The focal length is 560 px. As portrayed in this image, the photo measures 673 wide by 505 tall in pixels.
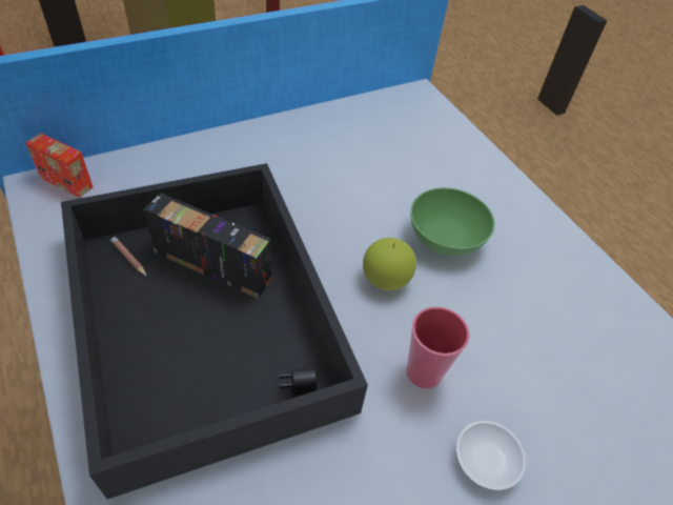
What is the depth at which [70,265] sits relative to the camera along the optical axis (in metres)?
0.714

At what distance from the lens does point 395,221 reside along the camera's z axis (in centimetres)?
91.5

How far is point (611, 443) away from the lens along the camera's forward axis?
2.271 feet

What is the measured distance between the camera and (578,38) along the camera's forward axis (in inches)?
92.87

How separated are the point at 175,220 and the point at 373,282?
0.286 m

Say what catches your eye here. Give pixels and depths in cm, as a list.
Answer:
- cup (439,338): 71.6 cm
- box (60,164): 85.3 cm
- bowl (451,221): 91.6 cm

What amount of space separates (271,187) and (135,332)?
0.281m

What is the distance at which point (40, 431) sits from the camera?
1469 mm

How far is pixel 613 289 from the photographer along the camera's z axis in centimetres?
85.4

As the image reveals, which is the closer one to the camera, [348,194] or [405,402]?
[405,402]

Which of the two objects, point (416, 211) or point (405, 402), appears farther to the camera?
point (416, 211)

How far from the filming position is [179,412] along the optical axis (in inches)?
26.49

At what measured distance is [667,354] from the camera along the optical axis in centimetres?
78.5

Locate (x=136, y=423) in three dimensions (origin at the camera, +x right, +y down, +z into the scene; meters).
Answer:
(-0.236, 0.202, 0.661)

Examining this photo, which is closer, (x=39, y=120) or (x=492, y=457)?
(x=492, y=457)

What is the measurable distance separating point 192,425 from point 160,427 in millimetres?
38

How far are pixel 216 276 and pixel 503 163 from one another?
1.868ft

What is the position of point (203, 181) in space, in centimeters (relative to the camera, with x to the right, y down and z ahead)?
(-19.9, -10.6, 83.6)
